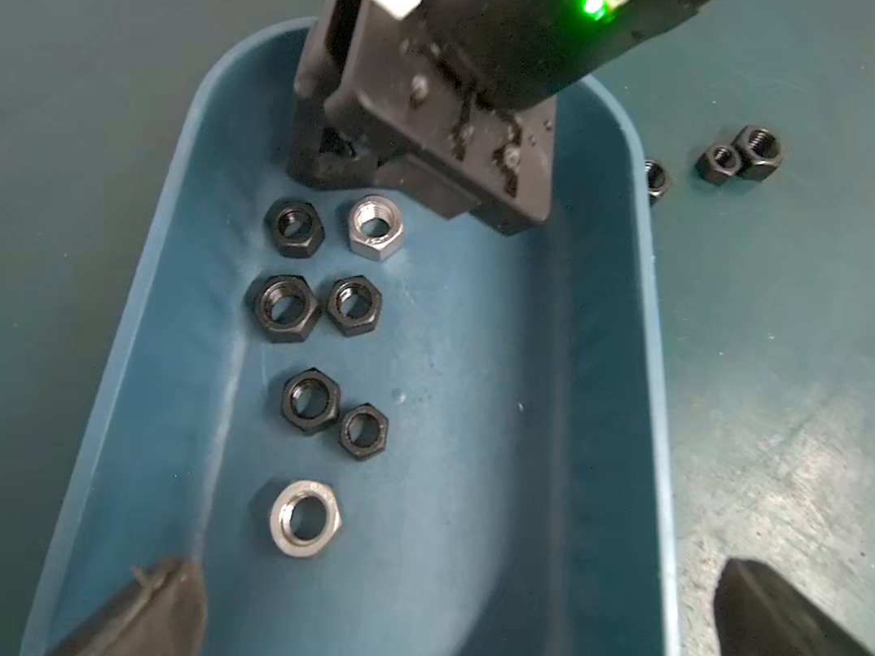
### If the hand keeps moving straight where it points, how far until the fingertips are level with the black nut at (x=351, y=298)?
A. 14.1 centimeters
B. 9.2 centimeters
A. 14.1 centimeters

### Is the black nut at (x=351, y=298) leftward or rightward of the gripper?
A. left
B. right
A. left

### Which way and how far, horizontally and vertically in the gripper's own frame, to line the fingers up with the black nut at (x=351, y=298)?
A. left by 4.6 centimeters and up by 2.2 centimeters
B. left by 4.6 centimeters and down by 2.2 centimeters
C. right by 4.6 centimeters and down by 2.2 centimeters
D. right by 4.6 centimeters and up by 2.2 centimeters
B. left by 4.6 centimeters and down by 2.2 centimeters

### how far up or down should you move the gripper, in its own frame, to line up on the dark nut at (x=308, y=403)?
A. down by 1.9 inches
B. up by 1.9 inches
A. down by 1.9 inches

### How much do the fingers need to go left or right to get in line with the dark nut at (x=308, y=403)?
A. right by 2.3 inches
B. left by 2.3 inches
B. left by 2.3 inches

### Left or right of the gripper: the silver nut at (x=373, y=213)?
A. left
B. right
A. left

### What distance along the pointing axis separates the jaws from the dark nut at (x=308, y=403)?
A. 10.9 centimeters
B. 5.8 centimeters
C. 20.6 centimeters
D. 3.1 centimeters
A. 10.9 centimeters

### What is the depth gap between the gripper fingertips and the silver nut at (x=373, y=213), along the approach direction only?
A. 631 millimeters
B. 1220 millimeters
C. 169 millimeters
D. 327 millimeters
C. 169 millimeters

